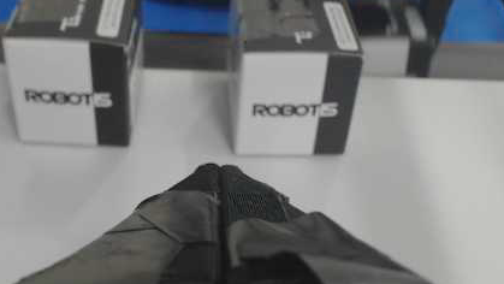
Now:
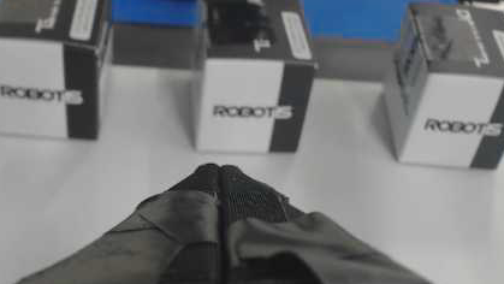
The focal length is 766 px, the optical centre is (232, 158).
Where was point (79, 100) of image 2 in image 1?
[109, 103]
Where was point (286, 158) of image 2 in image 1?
[333, 160]
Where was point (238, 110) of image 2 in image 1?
[279, 108]
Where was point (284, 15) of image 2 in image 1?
[326, 5]
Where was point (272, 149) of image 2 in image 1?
[317, 151]
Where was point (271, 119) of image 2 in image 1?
[315, 118]
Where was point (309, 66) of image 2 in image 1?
[356, 58]
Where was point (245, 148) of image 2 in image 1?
[288, 150]
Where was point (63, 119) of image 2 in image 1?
[92, 125]
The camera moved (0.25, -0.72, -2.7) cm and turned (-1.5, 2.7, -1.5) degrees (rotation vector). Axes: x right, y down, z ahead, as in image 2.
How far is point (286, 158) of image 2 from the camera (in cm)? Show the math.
Match in image 1: (333, 160)
Lens distortion: small
With the camera's turn undone = (333, 160) rotated by (1.5, -2.7, 1.5) degrees = (297, 142)
Shift in y = 142 - 158 = -16 px
Pixels from centre = 142 - 158 = -16 px
Depth = (focal length × move down - pixels from centre × move ahead) / shift = (766 × (-0.72) - (-16) × (-2.7)) / (-16) = (-551.52 - 43.2) / (-16) = -594.72 / (-16) = 37.2 cm
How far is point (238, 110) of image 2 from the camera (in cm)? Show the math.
Match in image 1: (279, 108)
Lens distortion: small
With the camera's turn undone = (279, 108) rotated by (1.5, -2.7, 1.5) degrees = (244, 89)
Shift in y = 89 - 110 = -21 px
Pixels from centre = 89 - 158 = -69 px
Depth = (focal length × move down - pixels from centre × move ahead) / shift = (766 × (-0.72) - (-69) × (-2.7)) / (-21) = (-551.52 - 186.3) / (-21) = -737.82 / (-21) = 35.1 cm
